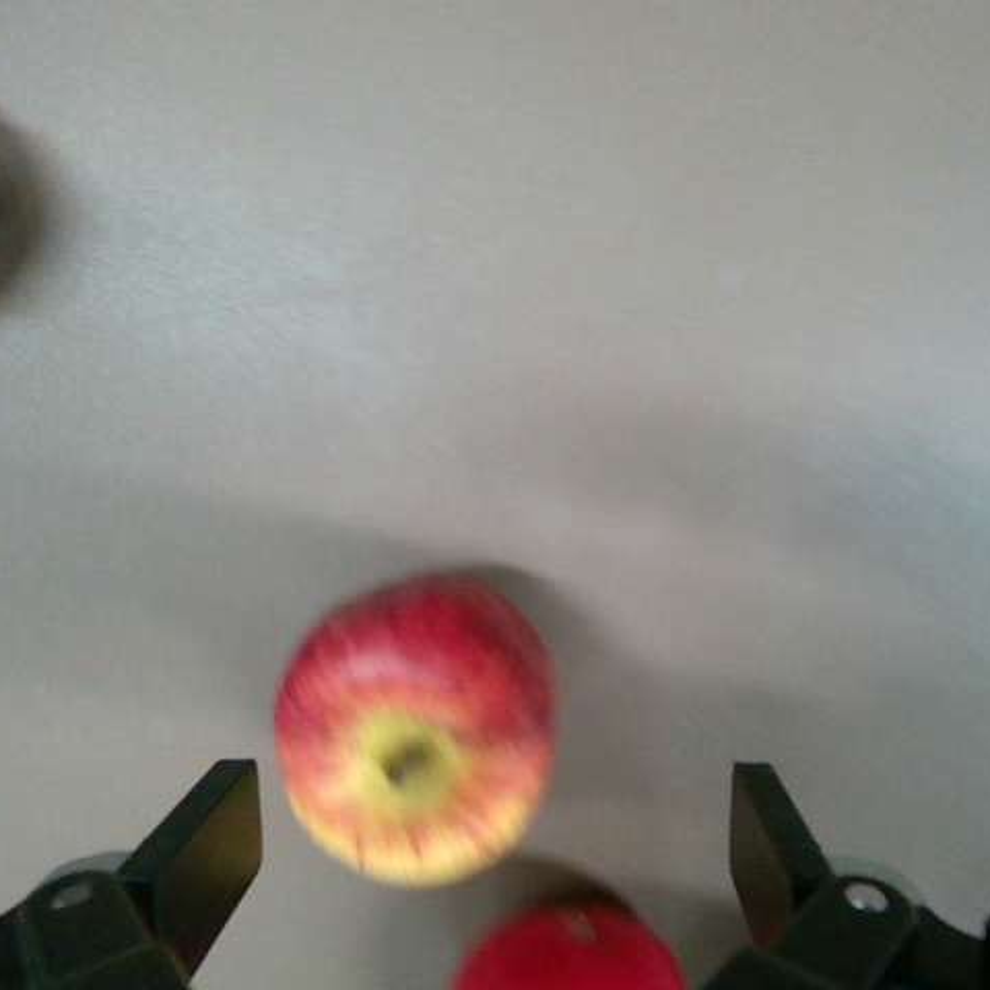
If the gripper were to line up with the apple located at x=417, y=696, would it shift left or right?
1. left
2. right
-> 1
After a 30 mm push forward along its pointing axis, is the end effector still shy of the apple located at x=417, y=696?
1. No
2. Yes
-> 1
